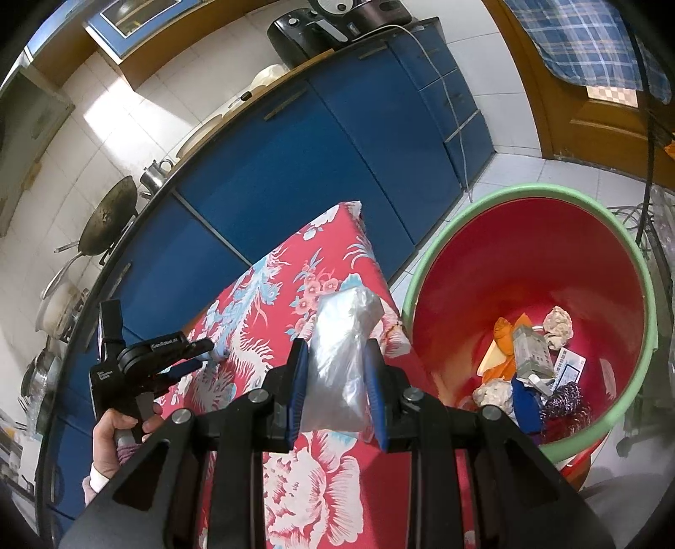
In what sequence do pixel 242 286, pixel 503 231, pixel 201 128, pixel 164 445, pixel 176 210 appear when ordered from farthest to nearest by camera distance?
pixel 201 128
pixel 176 210
pixel 242 286
pixel 503 231
pixel 164 445

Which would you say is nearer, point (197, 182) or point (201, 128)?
point (197, 182)

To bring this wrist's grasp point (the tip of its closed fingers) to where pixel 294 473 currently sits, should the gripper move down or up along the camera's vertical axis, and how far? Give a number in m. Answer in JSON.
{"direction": "down", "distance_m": 0.112}

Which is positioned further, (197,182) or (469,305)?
(197,182)

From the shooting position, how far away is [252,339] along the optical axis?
0.990ft

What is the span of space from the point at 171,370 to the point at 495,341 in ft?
1.533

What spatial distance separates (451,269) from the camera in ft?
0.888

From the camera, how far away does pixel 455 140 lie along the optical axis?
2.952 ft

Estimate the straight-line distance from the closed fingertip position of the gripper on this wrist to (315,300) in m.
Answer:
0.148

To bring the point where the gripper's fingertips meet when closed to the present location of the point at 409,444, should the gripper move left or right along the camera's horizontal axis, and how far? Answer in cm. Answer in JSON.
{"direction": "right", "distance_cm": 2.0}

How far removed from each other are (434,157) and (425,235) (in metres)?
0.319

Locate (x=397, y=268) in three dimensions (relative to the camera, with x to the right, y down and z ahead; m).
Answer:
(0.231, -0.044, 0.966)

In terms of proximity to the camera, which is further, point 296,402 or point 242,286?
point 242,286

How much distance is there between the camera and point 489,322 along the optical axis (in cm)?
35.2

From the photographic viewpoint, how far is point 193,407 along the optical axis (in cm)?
29.2

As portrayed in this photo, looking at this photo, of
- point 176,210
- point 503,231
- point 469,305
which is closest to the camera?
point 503,231

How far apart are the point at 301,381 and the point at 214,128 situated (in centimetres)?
64.4

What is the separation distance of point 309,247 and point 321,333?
0.811 ft

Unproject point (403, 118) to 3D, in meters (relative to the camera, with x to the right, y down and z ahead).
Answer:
(0.233, -0.559, 0.753)

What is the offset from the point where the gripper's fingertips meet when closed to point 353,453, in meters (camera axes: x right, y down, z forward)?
(0.010, 0.080, 0.017)

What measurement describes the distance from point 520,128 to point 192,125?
1489 mm

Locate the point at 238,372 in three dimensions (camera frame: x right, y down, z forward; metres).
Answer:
(-0.117, 0.109, 0.280)

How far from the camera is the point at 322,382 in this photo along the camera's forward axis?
0.112 m

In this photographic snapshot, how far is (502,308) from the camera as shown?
0.340 metres

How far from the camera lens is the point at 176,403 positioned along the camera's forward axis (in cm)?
33.0

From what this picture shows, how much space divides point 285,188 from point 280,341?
0.506m

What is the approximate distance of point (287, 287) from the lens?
0.326 meters
